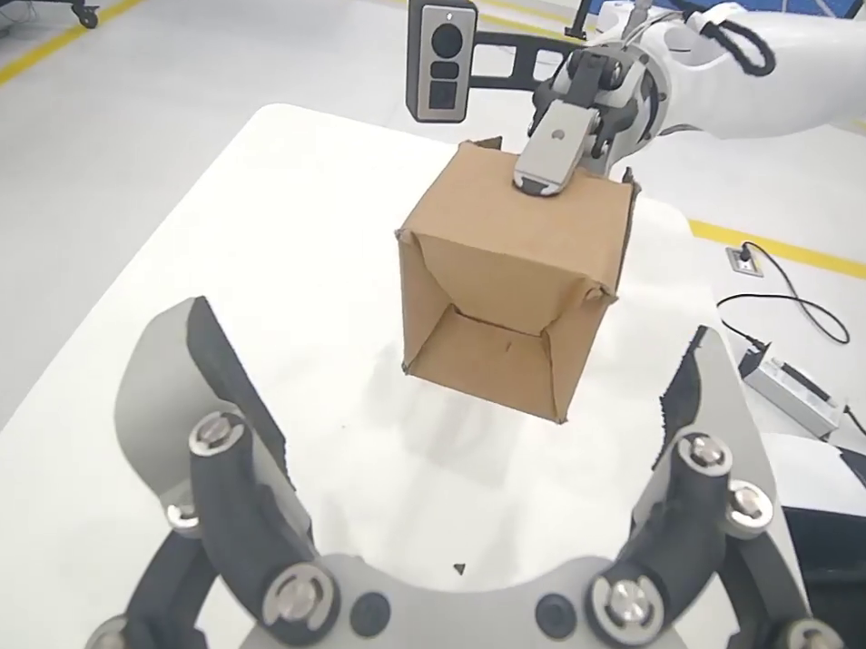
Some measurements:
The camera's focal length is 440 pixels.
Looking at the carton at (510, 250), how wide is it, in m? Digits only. 0.075
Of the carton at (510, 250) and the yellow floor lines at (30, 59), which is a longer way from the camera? yellow floor lines
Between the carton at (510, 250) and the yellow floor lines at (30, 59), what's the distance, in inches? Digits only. 96.2
